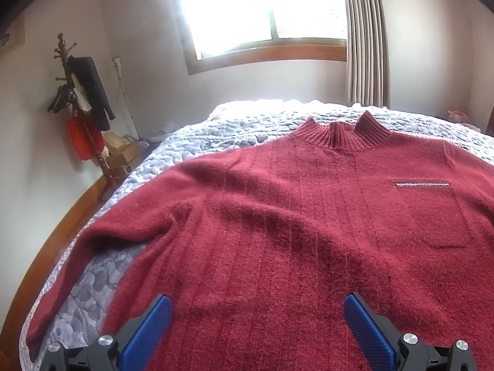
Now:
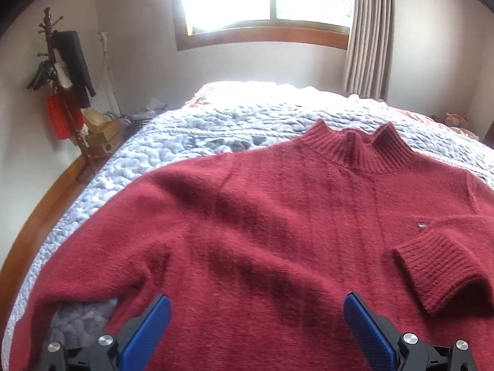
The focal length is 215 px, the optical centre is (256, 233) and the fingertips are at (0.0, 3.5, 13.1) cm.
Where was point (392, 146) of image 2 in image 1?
[370, 129]
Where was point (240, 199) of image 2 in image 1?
[245, 174]
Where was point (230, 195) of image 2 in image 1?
[237, 171]
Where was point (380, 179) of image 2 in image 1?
[360, 155]
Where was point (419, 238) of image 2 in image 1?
[397, 193]
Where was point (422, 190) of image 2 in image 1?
[399, 159]
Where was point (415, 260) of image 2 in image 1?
[393, 208]
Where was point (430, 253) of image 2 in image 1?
[408, 203]
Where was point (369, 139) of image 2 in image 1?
[351, 128]
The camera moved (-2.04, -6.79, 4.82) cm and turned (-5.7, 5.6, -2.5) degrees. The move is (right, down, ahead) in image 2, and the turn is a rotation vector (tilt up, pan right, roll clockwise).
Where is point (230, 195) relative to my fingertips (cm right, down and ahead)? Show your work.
Match in image 1: (237, 171)
Lens distortion: small
Corrected for the turn = (237, 171) rotated by (5.7, -5.6, 2.5) degrees = (218, 145)
Parallax in y = 145 - 195 = -50 px
Pixels from centre = 145 - 233 = -88 px
Depth = (focal length * move down - pixels from centre * move ahead) / parallax = (215 * (-6.79) - (-88) * 4.82) / (-50) = (-1459.85 - (-424.16)) / (-50) = -1035.69 / (-50) = 20.7 cm
Right of the camera = (x - centre x) * depth / focal length = (230 - 256) * 20.7 / 215 = -2.5 cm
Down from the camera = (y - centre y) * depth / focal length = (195 - 233) * 20.7 / 215 = -3.7 cm
Offset = (right, down, depth) - fingertips = (-2.5, -3.7, 20.7) - (0.0, 3.5, 13.1) = (-2.5, -7.2, 7.6) cm
Between the fingers? no
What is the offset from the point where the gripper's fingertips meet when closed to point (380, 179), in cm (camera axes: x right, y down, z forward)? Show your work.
Match in image 1: (360, 155)
Lens distortion: too large to triangulate
Depth: about 21.6 cm
Right of the camera: about 14.5 cm
Down from the camera: about -6.2 cm
Offset = (right, down, depth) - fingertips = (14.5, -6.2, 21.6) - (0.0, 3.5, 13.1) = (14.5, -9.7, 8.5) cm
Between the fingers? no
